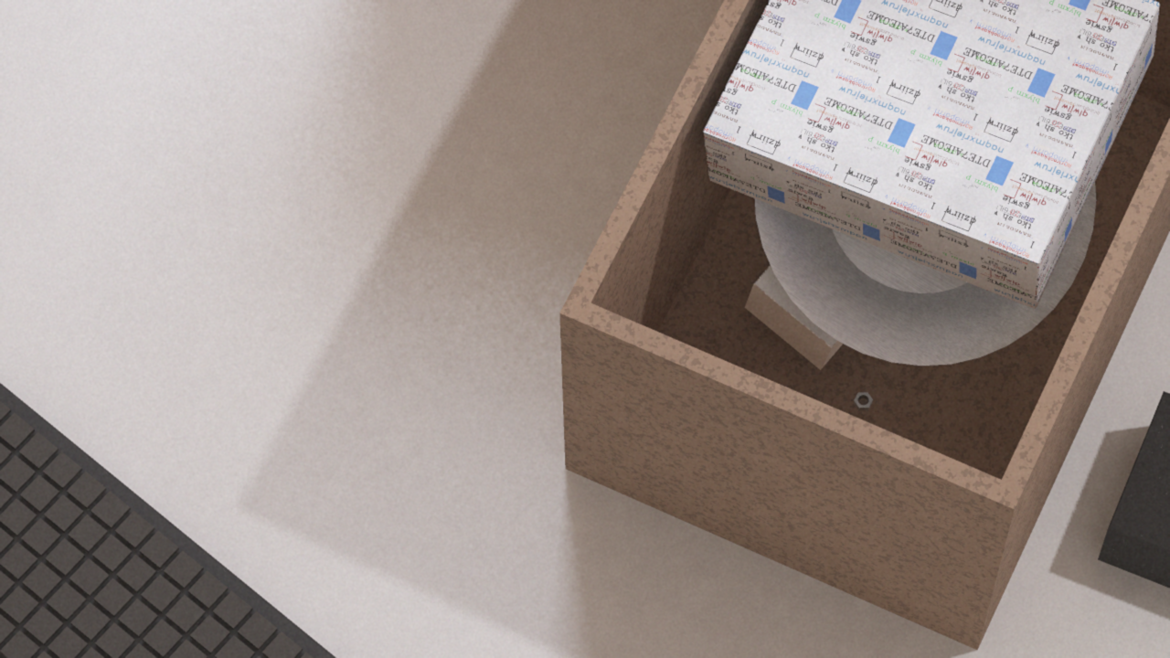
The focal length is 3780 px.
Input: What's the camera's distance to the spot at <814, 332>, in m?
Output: 2.13 metres
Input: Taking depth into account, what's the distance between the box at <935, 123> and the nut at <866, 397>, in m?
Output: 0.23 metres
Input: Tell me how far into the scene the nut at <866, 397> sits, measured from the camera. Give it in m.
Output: 2.21 metres
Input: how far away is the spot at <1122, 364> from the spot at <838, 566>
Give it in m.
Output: 0.22 metres
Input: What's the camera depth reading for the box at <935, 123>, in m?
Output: 2.04 metres
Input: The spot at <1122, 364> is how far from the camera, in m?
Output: 2.22 metres
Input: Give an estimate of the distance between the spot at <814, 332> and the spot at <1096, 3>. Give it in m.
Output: 0.24 metres
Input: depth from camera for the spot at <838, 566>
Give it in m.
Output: 2.13 metres
